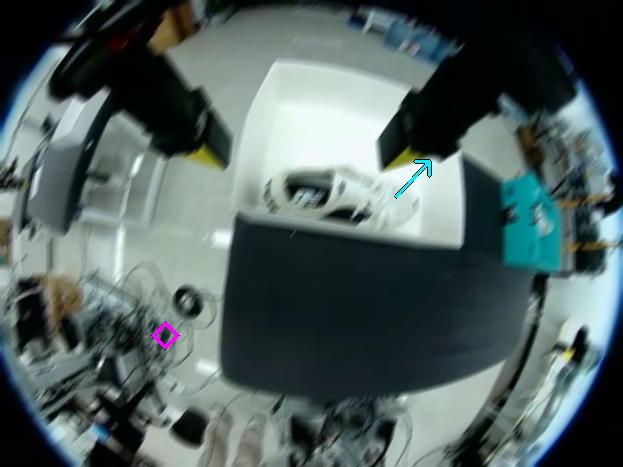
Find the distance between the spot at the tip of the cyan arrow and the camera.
Relative to the camera, the spot at the tip of the cyan arrow sits at a depth of 39.3 centimetres.
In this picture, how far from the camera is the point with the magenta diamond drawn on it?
The distance from the camera to the point with the magenta diamond drawn on it is 101.6 centimetres.
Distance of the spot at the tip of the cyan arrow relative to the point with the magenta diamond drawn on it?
The segment joining the point with the magenta diamond drawn on it and the spot at the tip of the cyan arrow has a length of 160.8 centimetres.
